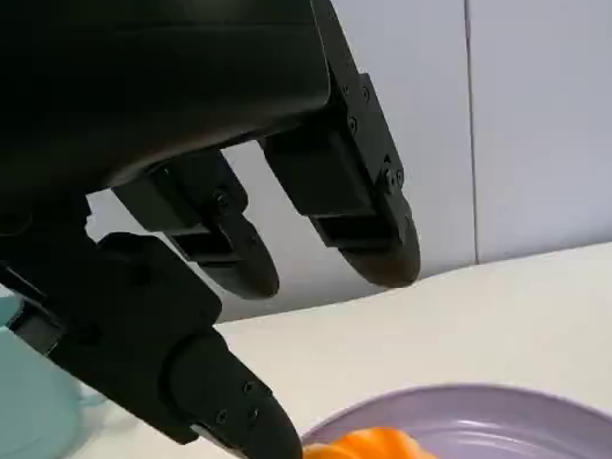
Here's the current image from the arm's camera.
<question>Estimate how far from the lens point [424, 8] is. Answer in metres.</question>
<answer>0.408 metres.</answer>
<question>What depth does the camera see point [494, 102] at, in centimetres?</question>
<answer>43.9 centimetres.</answer>
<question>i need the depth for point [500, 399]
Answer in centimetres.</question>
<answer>24.6 centimetres.</answer>
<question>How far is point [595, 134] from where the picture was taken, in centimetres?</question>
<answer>45.5 centimetres.</answer>
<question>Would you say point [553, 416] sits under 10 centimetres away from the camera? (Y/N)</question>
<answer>N.</answer>
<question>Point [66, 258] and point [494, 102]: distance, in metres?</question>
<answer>0.444 metres.</answer>
